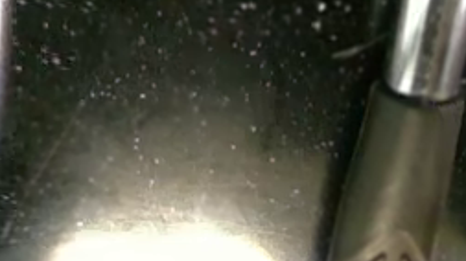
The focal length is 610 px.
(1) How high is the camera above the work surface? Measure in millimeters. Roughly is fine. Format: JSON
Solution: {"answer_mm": 86}
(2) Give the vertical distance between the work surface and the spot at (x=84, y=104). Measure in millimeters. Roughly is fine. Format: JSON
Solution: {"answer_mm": 0}
